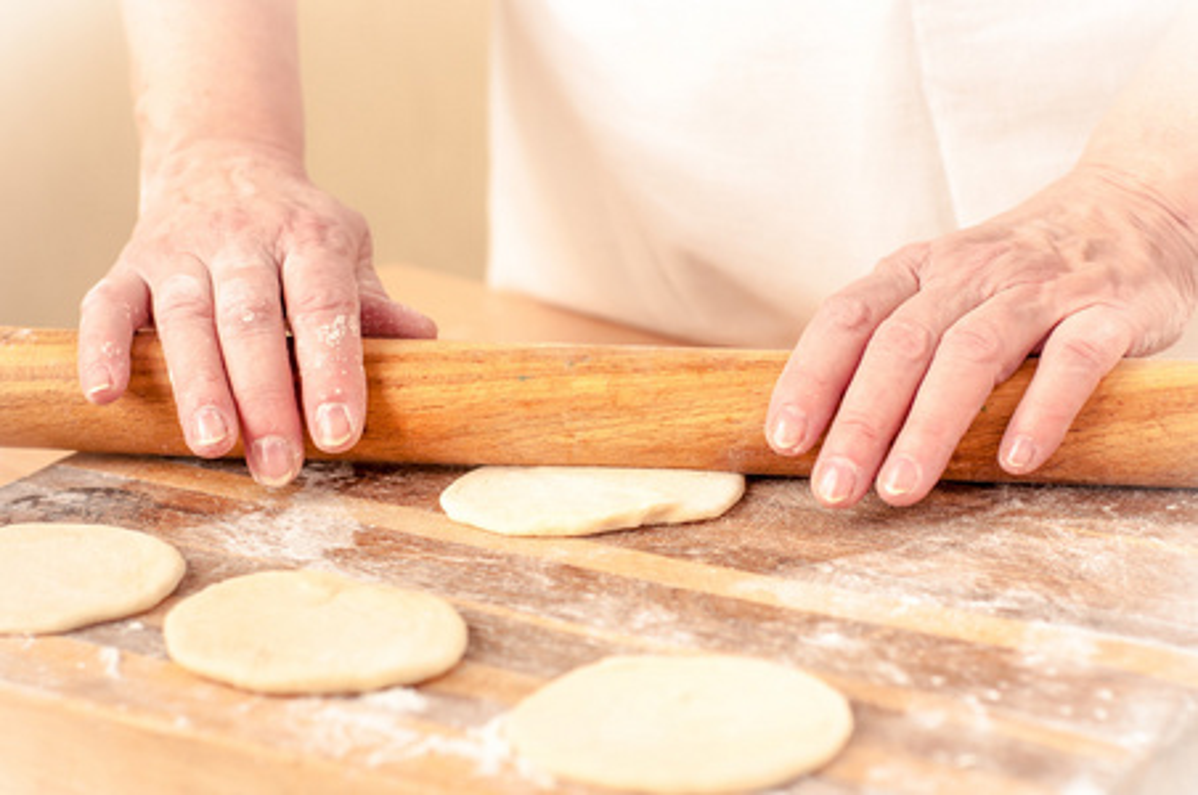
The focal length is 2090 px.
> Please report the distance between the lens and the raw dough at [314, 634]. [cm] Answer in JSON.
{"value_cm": 65.0}
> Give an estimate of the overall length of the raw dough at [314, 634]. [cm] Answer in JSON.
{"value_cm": 9.3}
